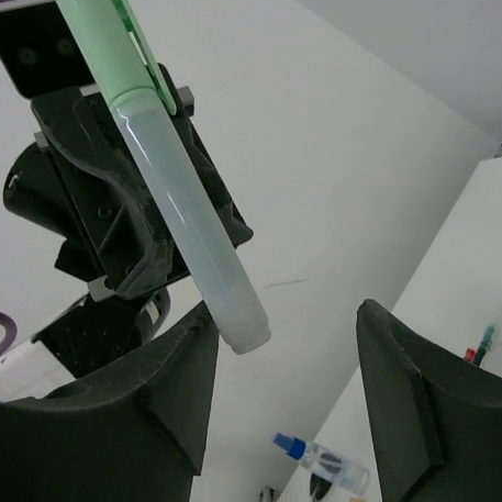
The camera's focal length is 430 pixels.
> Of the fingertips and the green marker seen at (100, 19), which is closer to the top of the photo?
The green marker seen at (100, 19).
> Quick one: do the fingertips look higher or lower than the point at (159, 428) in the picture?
Higher.
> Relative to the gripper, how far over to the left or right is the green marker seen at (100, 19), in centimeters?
Left 4.8 cm.
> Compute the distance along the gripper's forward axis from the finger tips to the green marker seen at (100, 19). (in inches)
1.4 in.
